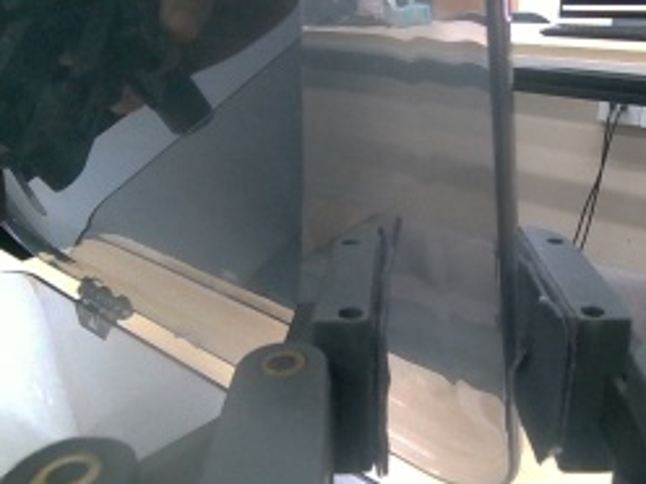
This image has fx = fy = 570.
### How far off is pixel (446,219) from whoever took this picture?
9.2cm.

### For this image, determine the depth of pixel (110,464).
5.9cm.

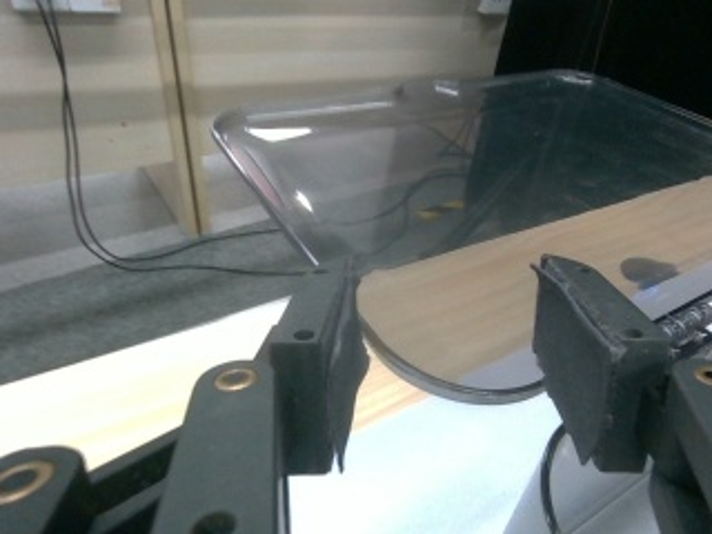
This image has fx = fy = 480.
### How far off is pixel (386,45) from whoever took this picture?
134.0cm.

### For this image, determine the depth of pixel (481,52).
151.4cm.

